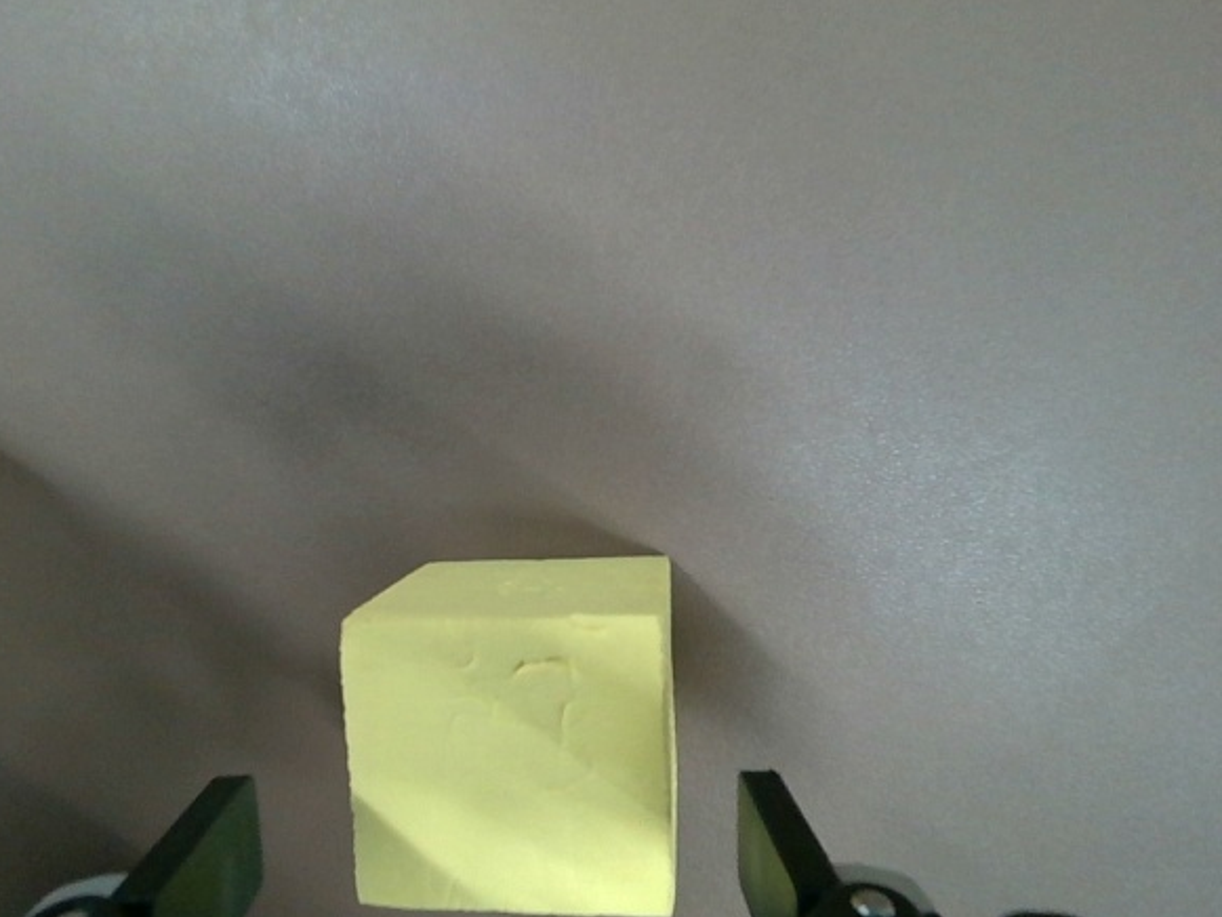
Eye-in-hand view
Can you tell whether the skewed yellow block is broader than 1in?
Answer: Yes
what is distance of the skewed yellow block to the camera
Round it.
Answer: 6in
